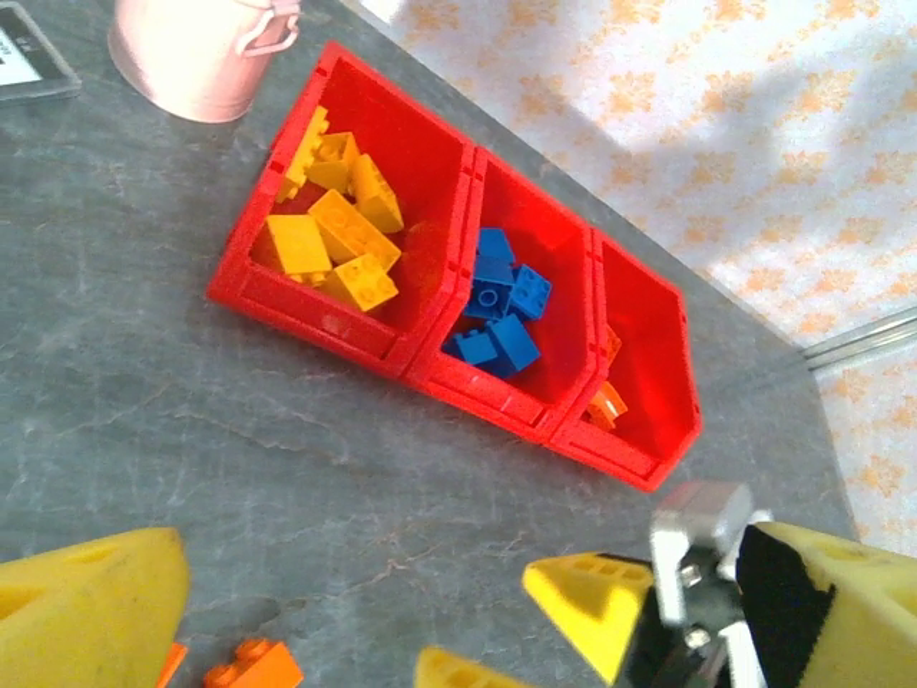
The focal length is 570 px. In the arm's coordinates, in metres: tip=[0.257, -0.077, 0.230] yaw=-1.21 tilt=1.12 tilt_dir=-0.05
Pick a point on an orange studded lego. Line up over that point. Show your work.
Orange studded lego: pixel (265, 665)
Going straight down, the gripper lands at: (150, 624)
Gap right in the image ≈ 0.043 m
Gap up in the image ≈ -0.016 m
Image right, in the arm's axes = (cos(yaw), sin(yaw)) = (cos(-1.21), sin(-1.21)) = (0.353, -0.936)
Image up, in the arm's axes = (-sin(yaw), cos(yaw)) = (0.936, 0.353)
Move = gap right * image right + gap up * image up = 0.043 * (0.353, -0.936) + (-0.016) * (0.936, 0.353) = (0.000, -0.046) m
New position = tip + move = (0.257, -0.077) + (0.000, -0.046) = (0.257, -0.123) m
Distance to move = sqrt(0.000^2 + (-0.046)^2) = 0.046 m
Lined up already (within 0.02 m)? 0.046 >= 0.02, so no
